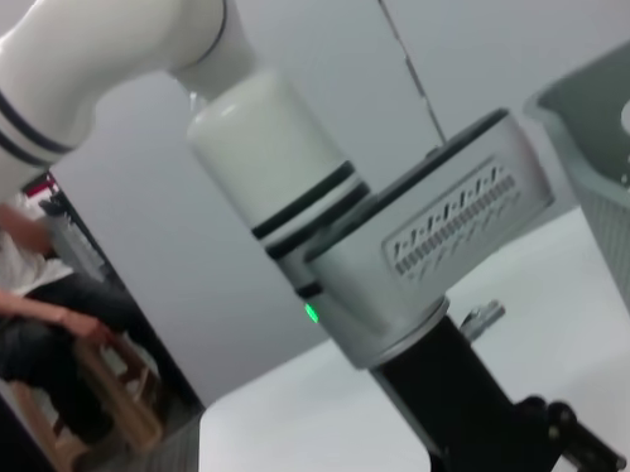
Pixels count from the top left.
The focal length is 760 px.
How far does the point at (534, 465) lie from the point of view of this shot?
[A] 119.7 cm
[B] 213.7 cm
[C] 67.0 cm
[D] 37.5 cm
D
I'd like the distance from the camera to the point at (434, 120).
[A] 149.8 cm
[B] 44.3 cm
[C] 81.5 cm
C
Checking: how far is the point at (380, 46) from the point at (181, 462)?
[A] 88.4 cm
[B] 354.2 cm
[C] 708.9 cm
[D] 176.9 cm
D
